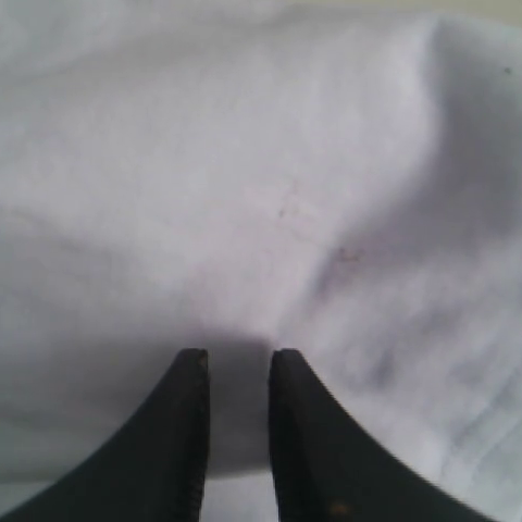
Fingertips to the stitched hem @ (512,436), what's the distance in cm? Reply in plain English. From the end effector fingertips to the stitched hem @ (512,436) it is 6.8 cm.
